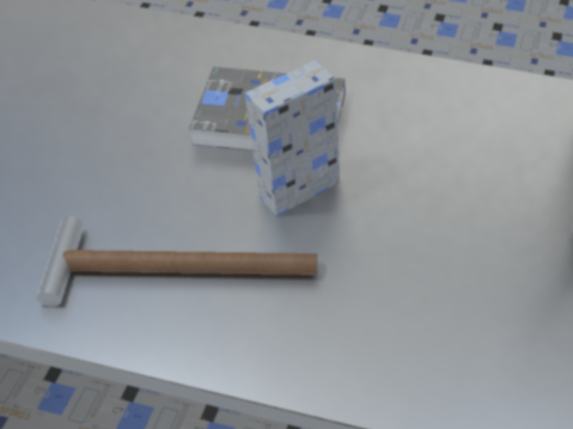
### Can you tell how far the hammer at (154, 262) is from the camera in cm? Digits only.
105.5

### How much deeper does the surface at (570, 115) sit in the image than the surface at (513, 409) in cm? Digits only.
27.5

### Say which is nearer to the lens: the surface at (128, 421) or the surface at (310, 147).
surface at (310, 147)

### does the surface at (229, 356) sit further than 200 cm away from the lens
No

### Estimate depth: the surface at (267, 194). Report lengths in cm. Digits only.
110.7

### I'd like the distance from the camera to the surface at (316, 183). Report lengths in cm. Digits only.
111.9

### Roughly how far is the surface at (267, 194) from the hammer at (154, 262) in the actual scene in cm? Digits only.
15.6

